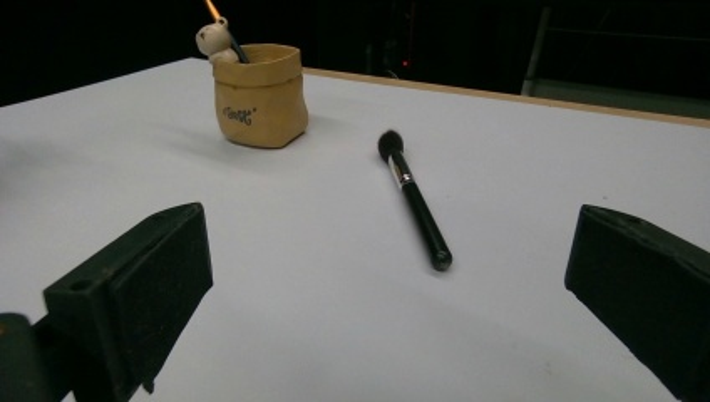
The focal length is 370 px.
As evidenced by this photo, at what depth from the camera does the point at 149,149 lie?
13.44 inches

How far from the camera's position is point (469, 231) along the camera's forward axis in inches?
8.69

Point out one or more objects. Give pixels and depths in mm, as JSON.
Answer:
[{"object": "holder", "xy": [258, 96], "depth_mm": 303}, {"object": "brush", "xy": [416, 203], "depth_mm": 228}]

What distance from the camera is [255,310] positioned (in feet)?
0.581

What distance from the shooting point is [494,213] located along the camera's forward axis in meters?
0.235

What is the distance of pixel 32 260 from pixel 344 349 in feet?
0.648

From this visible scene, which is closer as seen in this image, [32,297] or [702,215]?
[32,297]

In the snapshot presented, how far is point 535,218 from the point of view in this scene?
0.750ft

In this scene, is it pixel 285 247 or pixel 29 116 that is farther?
pixel 29 116

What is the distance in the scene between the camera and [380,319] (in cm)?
17.0

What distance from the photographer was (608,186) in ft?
0.845

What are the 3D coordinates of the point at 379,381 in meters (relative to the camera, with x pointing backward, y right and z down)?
(-0.145, 0.010, 0.072)

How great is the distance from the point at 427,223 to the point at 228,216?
0.131 meters

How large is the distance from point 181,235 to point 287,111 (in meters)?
0.261

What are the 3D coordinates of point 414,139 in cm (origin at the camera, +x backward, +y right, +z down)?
(-33.4, 5.5, -5.6)

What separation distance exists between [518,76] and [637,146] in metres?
1.451

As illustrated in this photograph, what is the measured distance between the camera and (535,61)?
148.0 cm

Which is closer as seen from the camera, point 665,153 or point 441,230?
point 441,230
